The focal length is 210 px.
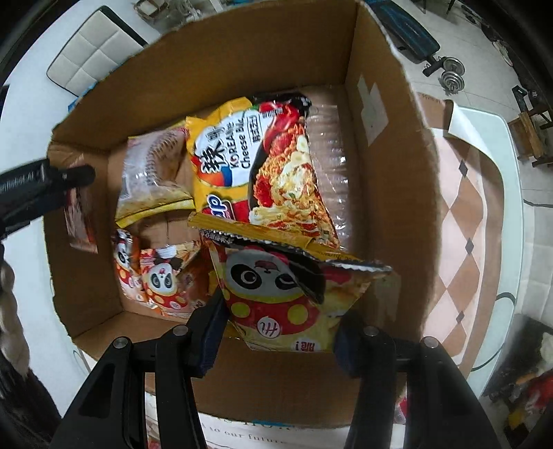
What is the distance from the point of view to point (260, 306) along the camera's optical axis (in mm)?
90

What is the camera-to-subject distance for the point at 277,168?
13.9cm

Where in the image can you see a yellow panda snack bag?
(277, 294)

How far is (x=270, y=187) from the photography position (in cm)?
14.0

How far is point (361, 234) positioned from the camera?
16.6cm

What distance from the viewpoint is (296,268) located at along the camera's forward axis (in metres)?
0.076

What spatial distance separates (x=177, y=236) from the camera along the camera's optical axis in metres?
0.208

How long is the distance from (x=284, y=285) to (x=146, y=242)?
20.8 centimetres

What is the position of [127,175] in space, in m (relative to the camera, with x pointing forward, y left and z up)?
(0.159, 0.139, 0.055)

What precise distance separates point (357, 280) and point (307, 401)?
11.2 cm

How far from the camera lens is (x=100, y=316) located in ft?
0.677

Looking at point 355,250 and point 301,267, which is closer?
point 301,267

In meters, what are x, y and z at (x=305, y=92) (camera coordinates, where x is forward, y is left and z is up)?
(0.161, -0.028, 0.130)

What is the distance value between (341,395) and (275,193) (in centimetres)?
15.4

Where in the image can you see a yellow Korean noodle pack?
(256,162)

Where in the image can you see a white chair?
(93, 52)

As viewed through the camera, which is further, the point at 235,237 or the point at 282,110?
the point at 282,110

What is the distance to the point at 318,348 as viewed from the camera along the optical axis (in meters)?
0.094

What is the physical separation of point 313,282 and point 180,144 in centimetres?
18.4
